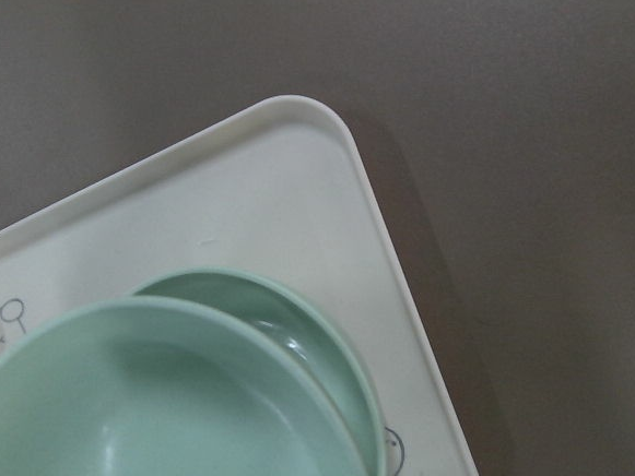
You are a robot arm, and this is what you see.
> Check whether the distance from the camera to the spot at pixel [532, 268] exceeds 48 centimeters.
no
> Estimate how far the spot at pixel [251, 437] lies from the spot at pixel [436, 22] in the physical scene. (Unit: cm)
roughly 19.0 centimeters
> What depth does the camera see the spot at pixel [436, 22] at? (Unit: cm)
roughly 22.0 centimeters
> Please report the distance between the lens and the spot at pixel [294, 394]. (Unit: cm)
roughly 19.3 centimeters
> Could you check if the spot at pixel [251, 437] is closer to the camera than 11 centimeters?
no
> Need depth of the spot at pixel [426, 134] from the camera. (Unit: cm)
roughly 22.2 centimeters
